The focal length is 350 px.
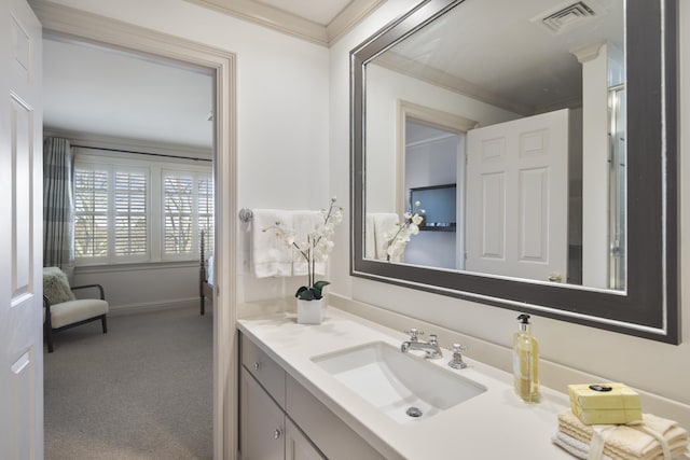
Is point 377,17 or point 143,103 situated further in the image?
point 143,103

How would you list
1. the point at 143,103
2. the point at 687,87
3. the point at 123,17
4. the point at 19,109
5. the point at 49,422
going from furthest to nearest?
the point at 143,103, the point at 49,422, the point at 123,17, the point at 19,109, the point at 687,87

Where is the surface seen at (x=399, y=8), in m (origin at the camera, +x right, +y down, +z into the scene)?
(0.24, -1.00, 1.56)

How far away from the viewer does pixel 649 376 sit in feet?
2.76

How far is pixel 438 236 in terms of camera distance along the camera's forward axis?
4.63 feet

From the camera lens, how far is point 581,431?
707 millimetres

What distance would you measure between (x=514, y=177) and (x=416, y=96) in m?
0.61

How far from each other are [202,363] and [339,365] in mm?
2427

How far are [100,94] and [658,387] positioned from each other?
4.17 meters

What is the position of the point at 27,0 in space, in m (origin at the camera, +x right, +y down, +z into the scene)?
(-1.24, -0.90, 1.36)

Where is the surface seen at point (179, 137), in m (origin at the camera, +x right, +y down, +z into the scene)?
(-2.24, -1.25, 4.71)

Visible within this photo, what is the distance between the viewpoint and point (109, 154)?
4684 millimetres

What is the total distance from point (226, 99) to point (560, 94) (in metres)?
1.42

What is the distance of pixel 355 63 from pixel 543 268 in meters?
1.36

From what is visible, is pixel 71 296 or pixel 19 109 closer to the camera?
pixel 19 109

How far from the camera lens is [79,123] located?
4.09 meters

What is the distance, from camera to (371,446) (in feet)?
2.72

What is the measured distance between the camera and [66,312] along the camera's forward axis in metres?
3.57

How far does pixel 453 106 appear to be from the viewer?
1368 millimetres

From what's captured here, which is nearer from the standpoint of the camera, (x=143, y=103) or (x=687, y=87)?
(x=687, y=87)

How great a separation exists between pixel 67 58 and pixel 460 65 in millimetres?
2816

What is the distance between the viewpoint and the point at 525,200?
1116mm

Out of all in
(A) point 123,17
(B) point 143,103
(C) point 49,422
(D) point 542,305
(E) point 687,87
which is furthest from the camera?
(B) point 143,103
